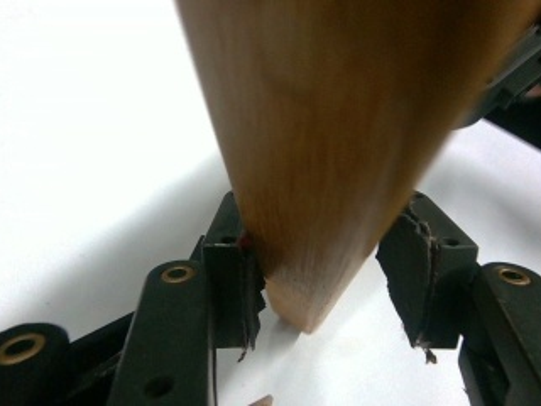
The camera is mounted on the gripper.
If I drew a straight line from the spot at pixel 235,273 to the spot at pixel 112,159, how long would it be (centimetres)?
16.3cm.
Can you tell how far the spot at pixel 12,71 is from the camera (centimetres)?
24.2cm.
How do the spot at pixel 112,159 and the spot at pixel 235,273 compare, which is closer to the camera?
The spot at pixel 235,273.
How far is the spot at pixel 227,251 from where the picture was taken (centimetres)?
7.7cm.
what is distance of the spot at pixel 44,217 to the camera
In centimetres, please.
17.8cm.
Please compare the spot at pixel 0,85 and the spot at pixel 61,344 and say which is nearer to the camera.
The spot at pixel 61,344.
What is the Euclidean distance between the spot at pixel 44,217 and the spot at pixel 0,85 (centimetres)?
11.0cm.
